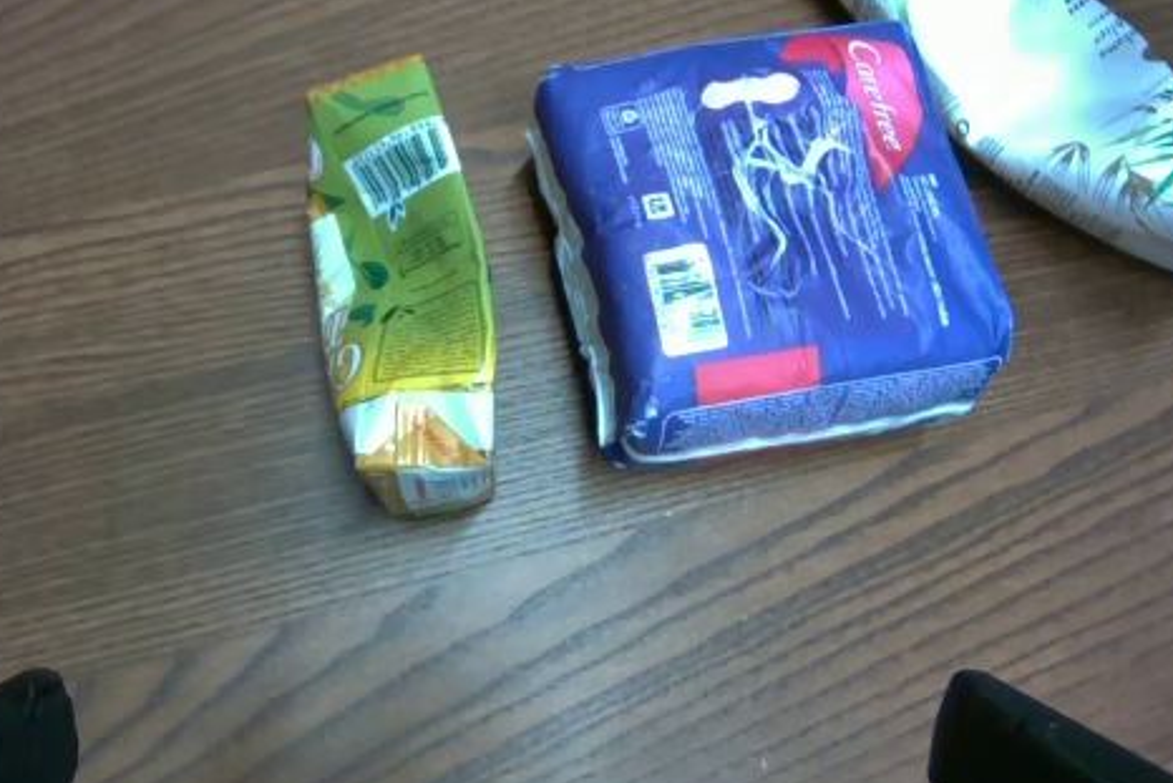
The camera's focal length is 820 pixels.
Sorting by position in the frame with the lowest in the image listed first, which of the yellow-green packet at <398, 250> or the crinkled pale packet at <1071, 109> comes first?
the yellow-green packet
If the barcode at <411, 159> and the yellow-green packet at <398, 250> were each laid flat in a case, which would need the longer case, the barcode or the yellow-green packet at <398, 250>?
the yellow-green packet
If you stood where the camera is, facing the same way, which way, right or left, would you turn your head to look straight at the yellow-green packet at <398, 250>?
left
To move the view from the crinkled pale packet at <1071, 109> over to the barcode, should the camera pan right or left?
left
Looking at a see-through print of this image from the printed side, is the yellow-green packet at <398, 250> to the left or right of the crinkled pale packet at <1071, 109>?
left
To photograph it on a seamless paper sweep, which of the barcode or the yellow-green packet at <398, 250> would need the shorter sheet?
the barcode
